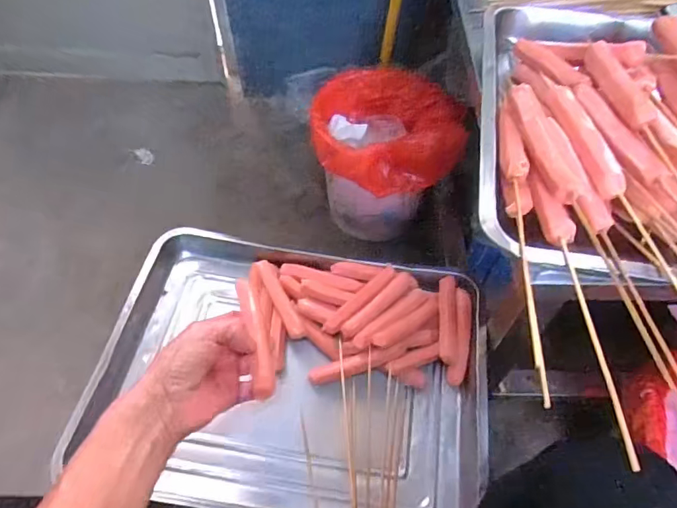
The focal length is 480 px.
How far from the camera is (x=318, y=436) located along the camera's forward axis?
0.542 metres

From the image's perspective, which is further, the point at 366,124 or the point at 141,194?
the point at 141,194

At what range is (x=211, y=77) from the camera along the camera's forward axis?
4.089 feet

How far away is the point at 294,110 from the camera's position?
3.691 ft

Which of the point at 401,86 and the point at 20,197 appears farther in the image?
the point at 20,197

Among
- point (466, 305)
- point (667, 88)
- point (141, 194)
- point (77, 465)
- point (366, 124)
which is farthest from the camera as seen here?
point (141, 194)

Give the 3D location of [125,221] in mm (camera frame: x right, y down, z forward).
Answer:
(-468, -72, 1060)

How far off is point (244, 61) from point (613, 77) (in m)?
0.925

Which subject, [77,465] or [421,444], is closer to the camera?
[77,465]

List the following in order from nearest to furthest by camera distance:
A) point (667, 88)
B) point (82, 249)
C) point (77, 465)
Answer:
1. point (77, 465)
2. point (667, 88)
3. point (82, 249)

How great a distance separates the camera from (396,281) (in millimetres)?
594

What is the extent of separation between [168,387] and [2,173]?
100.7cm

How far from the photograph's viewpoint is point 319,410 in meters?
0.556

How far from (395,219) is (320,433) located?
1.535 feet

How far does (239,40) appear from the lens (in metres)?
1.108

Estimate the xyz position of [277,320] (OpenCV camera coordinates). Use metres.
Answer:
(-0.076, 0.083, 0.598)

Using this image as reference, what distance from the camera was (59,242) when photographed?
98.4 cm

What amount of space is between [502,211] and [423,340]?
0.870 ft

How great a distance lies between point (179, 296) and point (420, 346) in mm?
317

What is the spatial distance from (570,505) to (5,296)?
981 millimetres

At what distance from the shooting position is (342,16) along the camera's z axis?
1015 millimetres

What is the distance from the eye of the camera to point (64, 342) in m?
0.918

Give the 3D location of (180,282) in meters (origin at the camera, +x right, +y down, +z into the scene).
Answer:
(-0.212, 0.038, 0.643)
